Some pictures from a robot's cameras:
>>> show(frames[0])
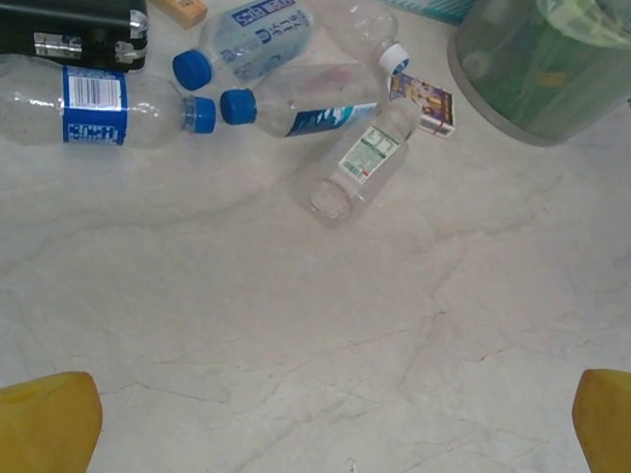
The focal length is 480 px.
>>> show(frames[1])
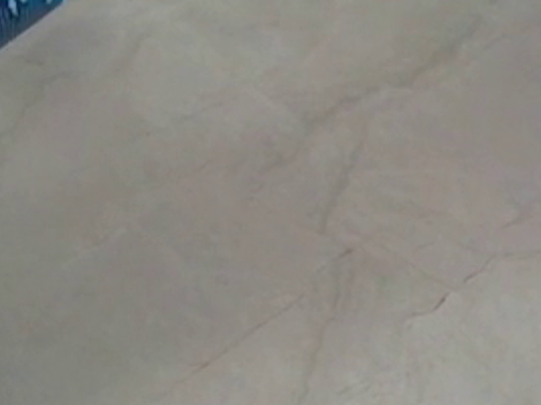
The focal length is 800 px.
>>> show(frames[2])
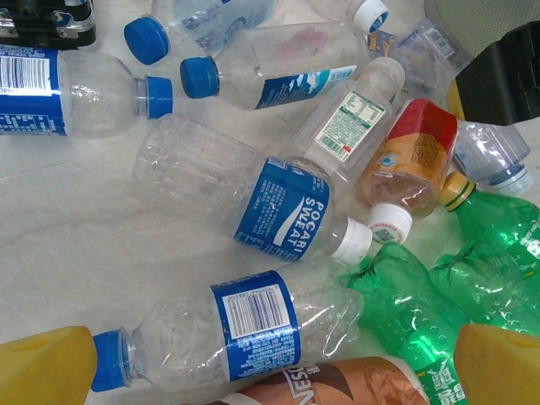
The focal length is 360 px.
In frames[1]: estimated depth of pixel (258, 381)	376 millimeters
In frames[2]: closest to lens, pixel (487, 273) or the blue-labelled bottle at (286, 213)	the blue-labelled bottle at (286, 213)
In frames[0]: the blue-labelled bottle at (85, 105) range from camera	333 millimeters
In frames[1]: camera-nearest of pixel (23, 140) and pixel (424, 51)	pixel (23, 140)
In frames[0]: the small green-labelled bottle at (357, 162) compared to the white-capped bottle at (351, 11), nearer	the small green-labelled bottle
